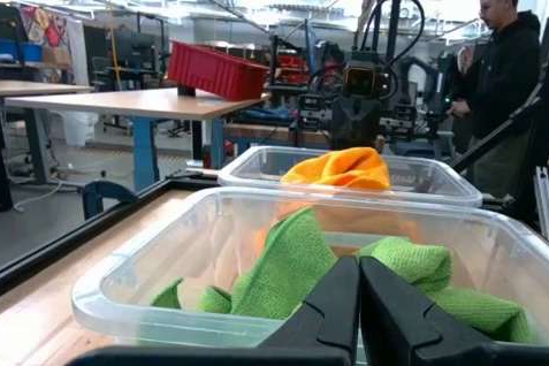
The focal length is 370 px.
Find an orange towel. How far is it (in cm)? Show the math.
Position in the image: (315, 170)
Edges: (291, 168), (387, 168)
Apparent size = 387 - 291 = 96 px
Actual size ≈ 10.2 cm
Distance from the camera = focal length × actual size / apparent size = 370 × 10.2 / 96 = 39.3 cm
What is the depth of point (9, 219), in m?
2.667
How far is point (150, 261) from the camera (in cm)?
22.7
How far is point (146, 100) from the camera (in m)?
1.643
